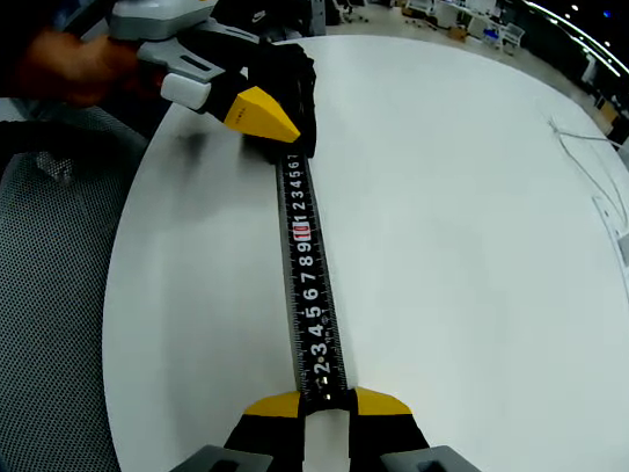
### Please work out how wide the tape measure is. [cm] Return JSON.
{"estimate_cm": 2}

